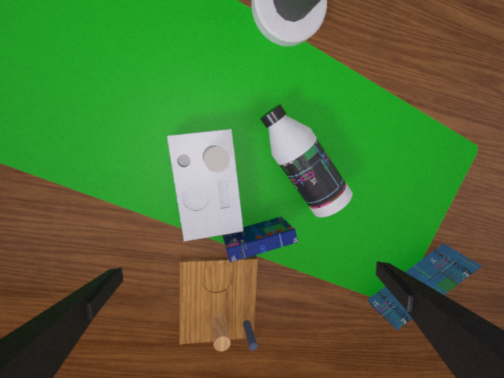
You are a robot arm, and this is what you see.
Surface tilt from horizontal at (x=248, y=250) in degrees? 0
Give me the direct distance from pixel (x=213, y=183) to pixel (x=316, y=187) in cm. 12.4
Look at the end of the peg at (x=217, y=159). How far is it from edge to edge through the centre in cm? 2.6
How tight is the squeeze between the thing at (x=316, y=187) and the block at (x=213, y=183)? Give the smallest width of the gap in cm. 3.8
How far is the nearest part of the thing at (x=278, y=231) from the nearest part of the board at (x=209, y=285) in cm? 1.8
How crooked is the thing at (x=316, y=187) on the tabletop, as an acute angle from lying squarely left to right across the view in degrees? 53
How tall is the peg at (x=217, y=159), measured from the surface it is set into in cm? 4.7
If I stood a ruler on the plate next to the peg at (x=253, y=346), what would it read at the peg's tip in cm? 4.7
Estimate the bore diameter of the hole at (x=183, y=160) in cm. 1.5
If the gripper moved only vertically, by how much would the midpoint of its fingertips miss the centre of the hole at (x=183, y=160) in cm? 4.2
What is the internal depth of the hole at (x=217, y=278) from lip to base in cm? 0.3
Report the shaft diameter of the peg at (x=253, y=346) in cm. 1.1
